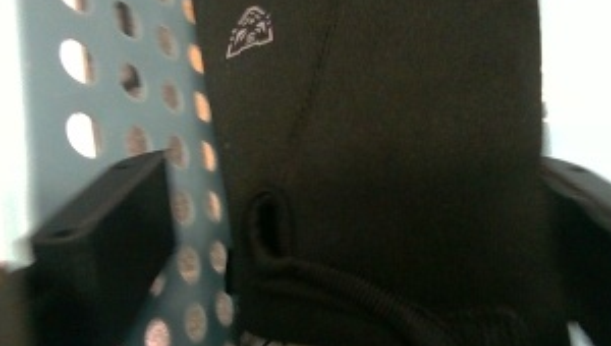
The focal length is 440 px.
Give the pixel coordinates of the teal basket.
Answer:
(102, 88)

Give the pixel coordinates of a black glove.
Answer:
(394, 149)

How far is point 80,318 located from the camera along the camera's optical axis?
0.069 metres

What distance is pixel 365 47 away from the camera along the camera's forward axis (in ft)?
0.368

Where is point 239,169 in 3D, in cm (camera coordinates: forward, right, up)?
(12.7, -1.9, 0.1)

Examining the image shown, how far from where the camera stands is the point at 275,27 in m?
0.125

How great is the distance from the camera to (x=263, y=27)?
0.414 ft

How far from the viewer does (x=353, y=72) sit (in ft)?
0.367

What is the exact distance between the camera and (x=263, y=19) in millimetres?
126

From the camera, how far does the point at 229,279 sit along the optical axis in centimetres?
12.3

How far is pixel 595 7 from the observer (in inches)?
4.98
